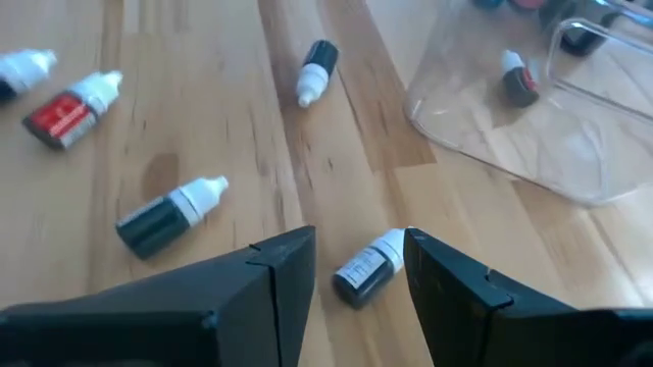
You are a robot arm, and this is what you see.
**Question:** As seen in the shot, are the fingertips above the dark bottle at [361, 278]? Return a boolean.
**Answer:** True.

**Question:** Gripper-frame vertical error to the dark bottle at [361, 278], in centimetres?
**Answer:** You'd move 3 centimetres down.

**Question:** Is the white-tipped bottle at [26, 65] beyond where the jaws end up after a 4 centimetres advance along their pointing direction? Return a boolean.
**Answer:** True

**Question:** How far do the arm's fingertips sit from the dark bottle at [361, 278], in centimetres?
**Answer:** About 4 centimetres from the dark bottle at [361, 278].

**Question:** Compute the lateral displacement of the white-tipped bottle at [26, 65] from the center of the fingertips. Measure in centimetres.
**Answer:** Something like 16 centimetres left.

